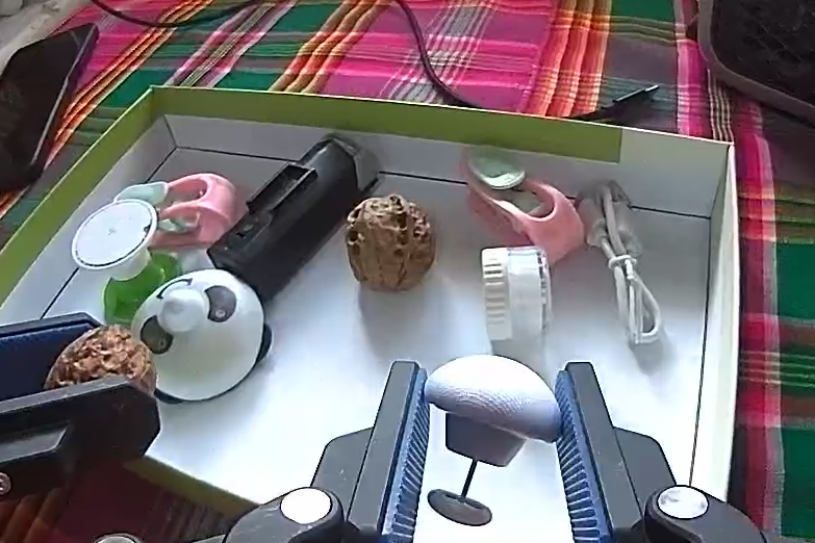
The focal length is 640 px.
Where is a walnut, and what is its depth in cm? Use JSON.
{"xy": [387, 230], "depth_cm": 19.3}
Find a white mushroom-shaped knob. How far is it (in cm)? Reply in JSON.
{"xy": [498, 404], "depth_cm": 10.8}
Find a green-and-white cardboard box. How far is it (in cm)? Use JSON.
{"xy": [249, 445], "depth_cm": 17.2}
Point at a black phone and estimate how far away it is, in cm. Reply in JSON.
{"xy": [6, 150], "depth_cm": 28.1}
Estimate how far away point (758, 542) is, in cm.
6.8
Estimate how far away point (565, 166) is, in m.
0.222
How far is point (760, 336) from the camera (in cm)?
18.8
